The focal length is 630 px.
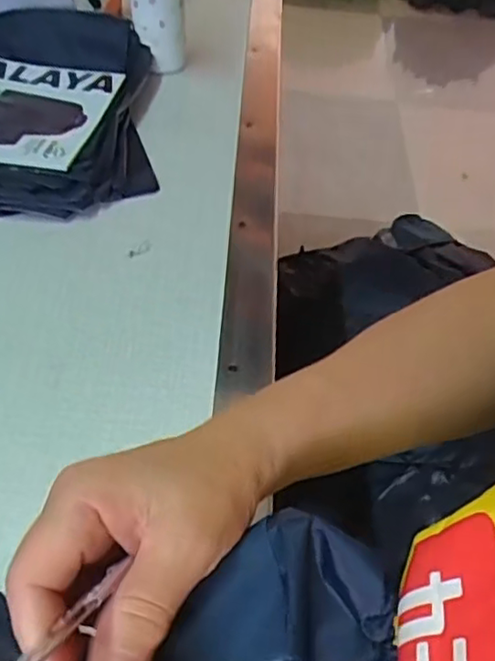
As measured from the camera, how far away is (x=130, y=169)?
71.4 centimetres

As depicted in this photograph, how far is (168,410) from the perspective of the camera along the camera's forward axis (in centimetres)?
51.6

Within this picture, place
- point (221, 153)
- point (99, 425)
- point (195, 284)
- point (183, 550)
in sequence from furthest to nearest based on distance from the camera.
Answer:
point (221, 153) > point (195, 284) > point (99, 425) > point (183, 550)

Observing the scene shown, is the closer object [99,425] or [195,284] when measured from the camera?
[99,425]

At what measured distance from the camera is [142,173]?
0.72 m

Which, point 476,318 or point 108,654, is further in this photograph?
point 476,318

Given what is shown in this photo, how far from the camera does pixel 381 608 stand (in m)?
0.22

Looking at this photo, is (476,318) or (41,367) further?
(41,367)

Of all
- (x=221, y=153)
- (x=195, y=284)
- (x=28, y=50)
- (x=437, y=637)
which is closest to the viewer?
(x=437, y=637)

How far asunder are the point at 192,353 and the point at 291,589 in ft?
1.10

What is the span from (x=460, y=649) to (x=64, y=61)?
2.759 ft

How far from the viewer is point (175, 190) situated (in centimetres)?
70.0

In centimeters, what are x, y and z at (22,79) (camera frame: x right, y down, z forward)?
(-27.3, -30.2, 80.3)

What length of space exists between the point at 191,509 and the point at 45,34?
820 mm

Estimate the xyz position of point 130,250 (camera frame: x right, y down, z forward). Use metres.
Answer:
(-0.116, -0.078, 0.638)

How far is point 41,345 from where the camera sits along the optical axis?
1.829ft

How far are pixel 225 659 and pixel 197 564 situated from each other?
3.8cm

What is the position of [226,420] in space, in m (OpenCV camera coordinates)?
(-0.009, 0.037, 0.258)

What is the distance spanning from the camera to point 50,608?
0.20m

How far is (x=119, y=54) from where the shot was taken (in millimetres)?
807

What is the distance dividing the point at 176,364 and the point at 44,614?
34.9 centimetres

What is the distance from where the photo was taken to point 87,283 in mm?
612

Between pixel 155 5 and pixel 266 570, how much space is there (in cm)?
75.6
